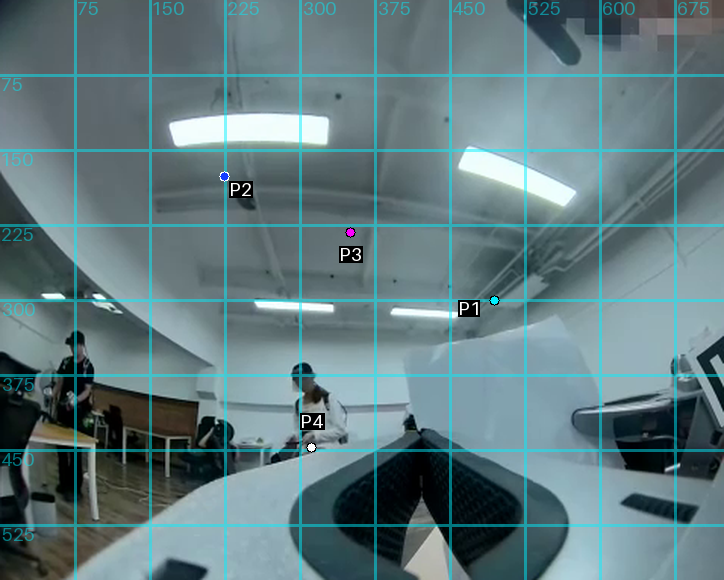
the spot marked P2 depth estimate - 2.50m
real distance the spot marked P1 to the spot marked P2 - 4.21m
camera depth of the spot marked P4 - 1.51m
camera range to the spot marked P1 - 3.41m
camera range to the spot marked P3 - 3.17m
